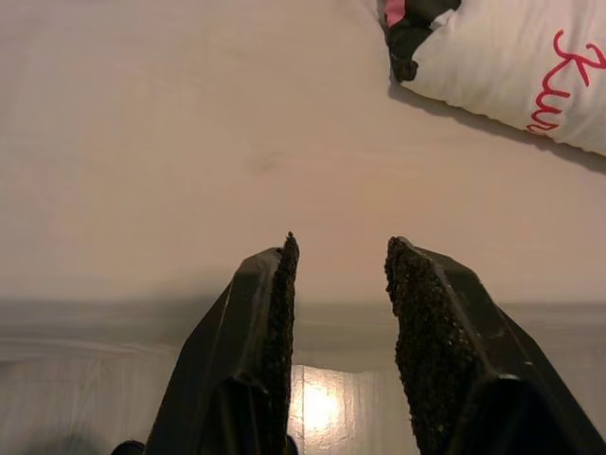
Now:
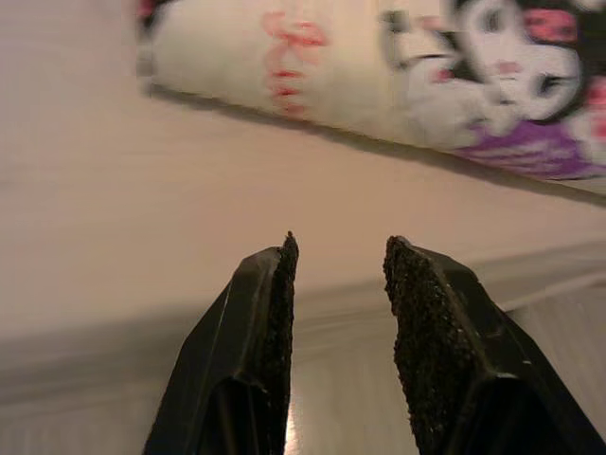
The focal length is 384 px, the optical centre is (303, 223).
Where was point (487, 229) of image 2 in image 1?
out of view
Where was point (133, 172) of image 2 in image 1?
[383, 167]
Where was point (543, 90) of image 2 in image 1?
out of view
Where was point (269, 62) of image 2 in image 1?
[541, 79]
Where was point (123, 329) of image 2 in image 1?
[364, 306]
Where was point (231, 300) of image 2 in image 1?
on the gripper
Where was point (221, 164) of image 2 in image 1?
[460, 169]
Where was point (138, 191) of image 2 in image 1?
[388, 185]
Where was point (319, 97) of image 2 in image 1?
[579, 117]
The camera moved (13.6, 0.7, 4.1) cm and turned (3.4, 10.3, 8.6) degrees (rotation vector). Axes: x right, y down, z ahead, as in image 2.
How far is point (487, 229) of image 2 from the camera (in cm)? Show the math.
Match in image 1: out of view, so can't triangulate
Estimated depth ≈ 34.6 cm
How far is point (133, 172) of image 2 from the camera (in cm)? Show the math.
Match in image 1: (383, 167)
Lens distortion: small
Without the rotation = (383, 167) rotated by (-3.4, -10.3, -8.6) degrees = (305, 185)
Disparity in x = 305 - 133 = 172 px
Pixels from centre = 305 - 303 = 2 px
Depth = (focal length · move right - pixels from centre · move ahead) / disparity = (384 · 13.6 - 2 · 4.1) / 172 = (5222.4 - 8.2) / 172 = 5214.2 / 172 = 30.3 cm
